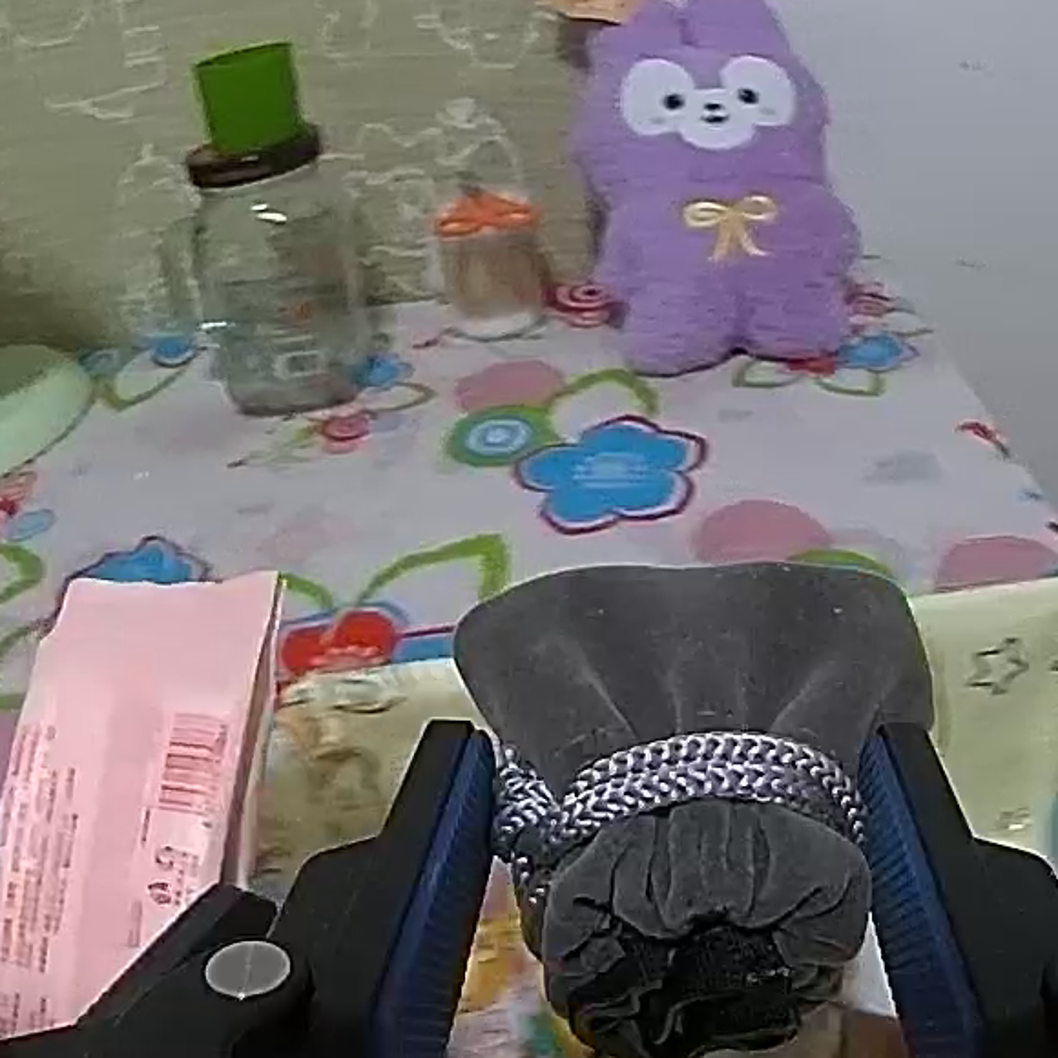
Q: what depth is the grey drawstring pouch located at 677,723 at
A: Close to 11.3 centimetres.
Q: Tell me if the plush rabbit located at 697,139 is wider than 6 centimetres. Return a boolean.
A: true
